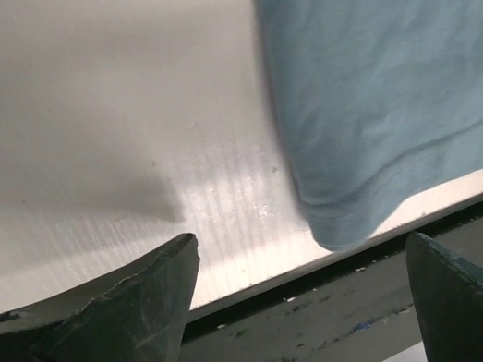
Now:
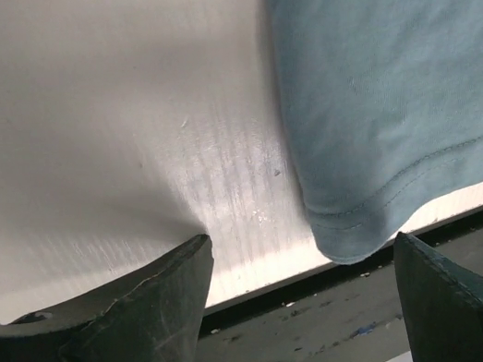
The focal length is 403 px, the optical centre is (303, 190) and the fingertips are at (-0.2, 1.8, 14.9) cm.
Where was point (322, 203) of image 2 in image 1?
[316, 194]
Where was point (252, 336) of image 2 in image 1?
[256, 332]
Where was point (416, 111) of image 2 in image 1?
[396, 109]
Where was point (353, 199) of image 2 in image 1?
[343, 191]
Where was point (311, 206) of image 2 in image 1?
[306, 198]
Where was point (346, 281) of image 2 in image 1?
[343, 276]
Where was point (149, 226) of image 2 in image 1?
[153, 219]
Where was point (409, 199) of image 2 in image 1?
[395, 190]
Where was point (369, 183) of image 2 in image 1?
[357, 175]
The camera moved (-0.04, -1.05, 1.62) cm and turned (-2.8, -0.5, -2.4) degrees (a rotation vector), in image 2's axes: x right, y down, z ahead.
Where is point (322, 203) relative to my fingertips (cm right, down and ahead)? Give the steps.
Match in image 1: (316, 194)
Lens distortion: small
Without the rotation = (316, 194) rotated by (2.8, 0.5, 2.4) degrees = (320, 175)
Disparity in y = 175 − 203 = -28 px
Pixels from centre = 175 − 190 = -15 px
Depth = (focal length × move down − pixels from centre × move ahead) / disparity = (403 × (-1.05) − (-15) × 1.62) / (-28) = (-423.15 − (-24.3)) / (-28) = -398.85 / (-28) = 14.2 cm
Right of the camera = (x − centre x) × depth / focal length = (322 − 303) × 14.2 / 403 = 0.7 cm
Down from the camera = (y − centre y) × depth / focal length = (203 − 190) × 14.2 / 403 = 0.5 cm
Offset = (right, down, depth) − fingertips = (0.7, 0.5, 14.2) − (-0.2, 1.8, 14.9) = (0.9, -1.3, -0.7) cm
Between the fingers? maybe
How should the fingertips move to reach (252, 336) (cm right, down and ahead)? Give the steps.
Match in image 1: (256, 332)
Lens distortion: small
Without the rotation = (256, 332) rotated by (2.8, 0.5, 2.4) degrees = (255, 308)
Disparity in y = 308 − 336 = -28 px
Pixels from centre = 308 − 190 = 118 px
Depth = (focal length × move down − pixels from centre × move ahead) / disparity = (403 × (-1.05) − 118 × 1.62) / (-28) = (-423.15 − 191.16) / (-28) = -614.31 / (-28) = 21.9 cm
Right of the camera = (x − centre x) × depth / focal length = (252 − 303) × 21.9 / 403 = -2.8 cm
Down from the camera = (y − centre y) × depth / focal length = (336 − 190) × 21.9 / 403 = 7.9 cm
Offset = (right, down, depth) − fingertips = (-2.8, 7.9, 21.9) − (-0.2, 1.8, 14.9) = (-2.6, 6.1, 7.0) cm
Between the fingers? no
